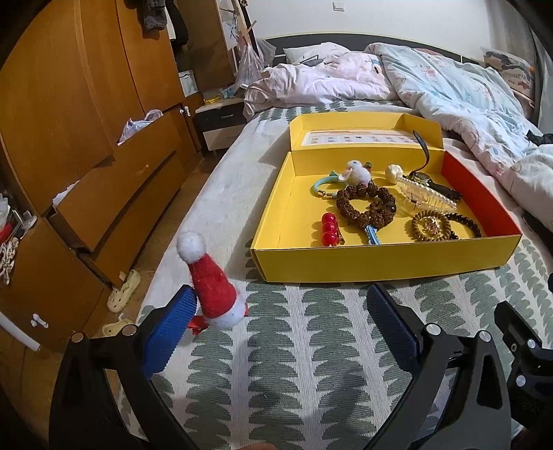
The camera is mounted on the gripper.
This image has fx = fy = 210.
Could you estimate how far the spot at column 144, row 95 is from the camera? Use a full sentence.
The range from the camera to the spot at column 144, row 95 is 906 millimeters.
Along the viewing direction, how far away is the spot at column 179, row 72? Use a full sentence.
The z-distance from the camera to the spot at column 179, row 72 is 1333 millimeters.
Looking at this photo, is the spot at column 245, row 406 or the spot at column 275, row 269 farther from where the picture was taken? Use a full sentence.
Of the pair the spot at column 245, row 406 and the spot at column 275, row 269, the one farther out is the spot at column 275, row 269.
Kindly provide the distance between the spot at column 156, row 263 and the spot at column 144, row 95. Reply in plain English.
Straight-line distance, the spot at column 156, row 263 to the spot at column 144, row 95: 976 millimeters.
How much distance lies between the spot at column 245, row 406 and the spot at column 392, row 145, point to point? Use a full sentence.
The distance from the spot at column 245, row 406 to the spot at column 392, row 145 is 451 millimeters.
Judging by depth only, is the spot at column 156, row 263 nearer to the viewer than the spot at column 451, row 204? Answer yes or no.
No.
Estimate the camera's range to the spot at column 392, row 145. Use a full sentence.
Along the camera's viewing axis, the spot at column 392, row 145 is 346 millimeters out.
